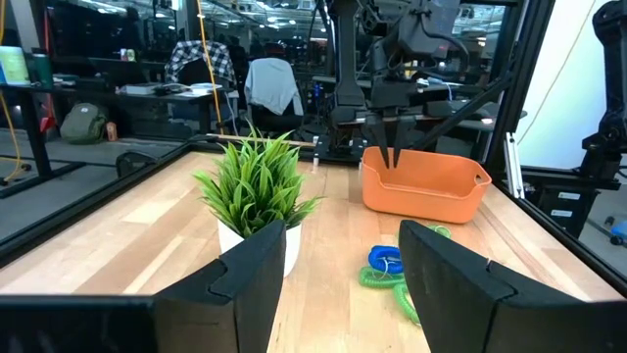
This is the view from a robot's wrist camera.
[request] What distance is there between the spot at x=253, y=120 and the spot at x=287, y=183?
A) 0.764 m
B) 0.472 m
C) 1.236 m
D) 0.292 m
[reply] C)
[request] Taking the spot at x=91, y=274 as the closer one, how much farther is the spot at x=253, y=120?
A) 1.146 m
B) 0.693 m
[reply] A)
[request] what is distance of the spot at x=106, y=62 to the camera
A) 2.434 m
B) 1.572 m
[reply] A)
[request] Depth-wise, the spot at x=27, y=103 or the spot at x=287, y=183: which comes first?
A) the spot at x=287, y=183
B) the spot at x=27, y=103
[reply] A)
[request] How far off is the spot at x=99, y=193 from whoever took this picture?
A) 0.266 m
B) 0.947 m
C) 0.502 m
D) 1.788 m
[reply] C)
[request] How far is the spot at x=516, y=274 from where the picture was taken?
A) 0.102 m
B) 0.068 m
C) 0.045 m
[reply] B)
